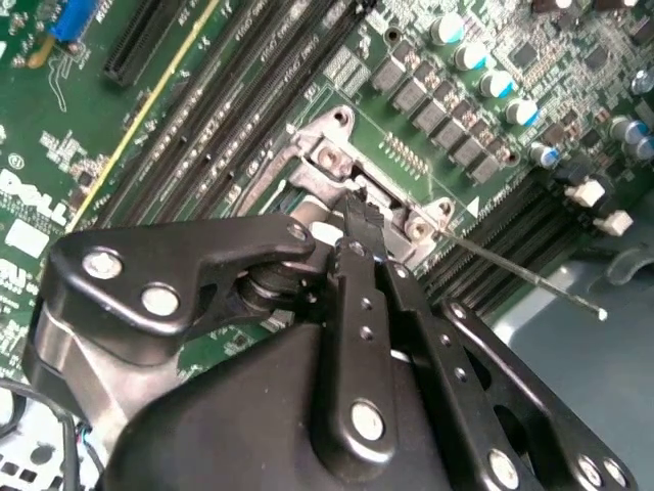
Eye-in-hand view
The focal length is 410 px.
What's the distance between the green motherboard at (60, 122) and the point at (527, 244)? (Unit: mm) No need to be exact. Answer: 189 mm.
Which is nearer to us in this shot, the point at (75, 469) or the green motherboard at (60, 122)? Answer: The green motherboard at (60, 122).
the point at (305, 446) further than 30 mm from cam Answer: Yep.
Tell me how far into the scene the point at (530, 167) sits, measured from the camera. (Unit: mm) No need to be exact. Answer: 160 mm.
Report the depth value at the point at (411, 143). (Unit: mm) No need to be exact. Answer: 153 mm.
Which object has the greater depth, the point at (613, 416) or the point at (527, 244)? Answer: The point at (527, 244).
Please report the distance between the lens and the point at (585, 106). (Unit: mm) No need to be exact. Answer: 151 mm.
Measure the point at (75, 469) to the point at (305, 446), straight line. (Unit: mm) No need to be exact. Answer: 169 mm.
